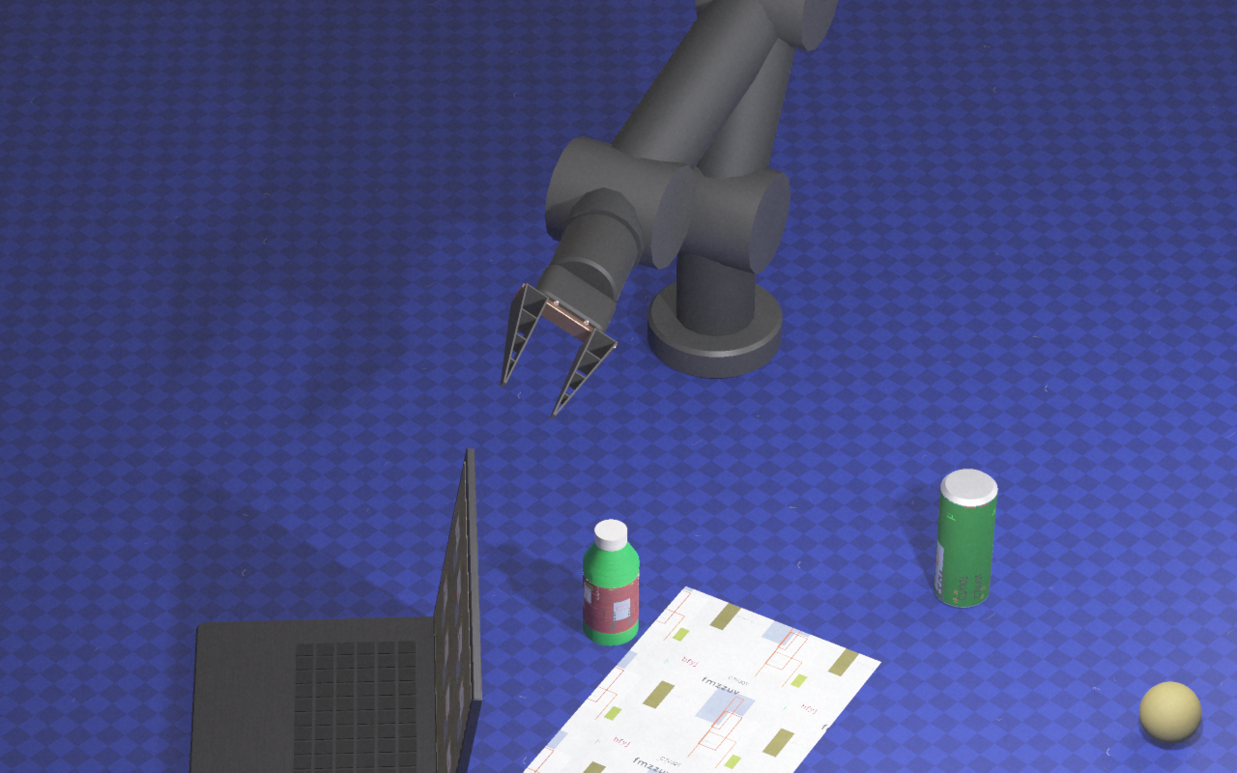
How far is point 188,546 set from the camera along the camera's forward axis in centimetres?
406.0

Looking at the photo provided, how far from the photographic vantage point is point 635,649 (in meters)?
3.947

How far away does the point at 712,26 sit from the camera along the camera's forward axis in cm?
412.5

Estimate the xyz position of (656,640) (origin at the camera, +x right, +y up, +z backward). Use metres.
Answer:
(0.036, -0.238, -3.958)

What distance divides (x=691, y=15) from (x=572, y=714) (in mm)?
1168

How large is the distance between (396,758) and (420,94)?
1.074 m

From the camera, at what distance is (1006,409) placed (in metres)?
4.232

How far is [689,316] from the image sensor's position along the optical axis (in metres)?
4.263

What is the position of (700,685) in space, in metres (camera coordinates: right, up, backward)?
(0.076, -0.277, -3.909)

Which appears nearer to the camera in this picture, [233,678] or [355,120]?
[233,678]

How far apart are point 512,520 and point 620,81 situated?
29.95 inches

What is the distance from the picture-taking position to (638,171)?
4064mm

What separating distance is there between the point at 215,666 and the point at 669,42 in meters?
1.140

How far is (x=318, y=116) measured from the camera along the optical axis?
462.7 centimetres

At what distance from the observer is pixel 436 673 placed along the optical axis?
388.1 cm

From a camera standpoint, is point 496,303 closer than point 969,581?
No

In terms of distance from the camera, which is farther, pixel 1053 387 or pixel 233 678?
pixel 1053 387
